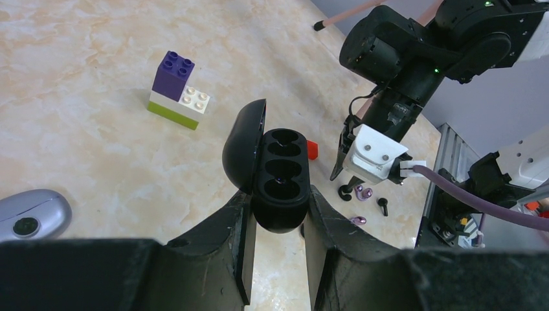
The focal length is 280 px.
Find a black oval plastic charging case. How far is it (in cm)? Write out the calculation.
Location: (265, 160)
Opposite edges: (238, 114), (304, 215)
Size in pixels = √((304 - 238)² + (215 - 114)²) = 121 px
True size ≈ 5.5 cm
Distance from the camera = focal length · true size / size in pixels = 280 · 5.5 / 121 = 12.7 cm
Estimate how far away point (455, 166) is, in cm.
70.0
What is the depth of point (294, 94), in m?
0.52
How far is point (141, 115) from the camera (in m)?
0.34
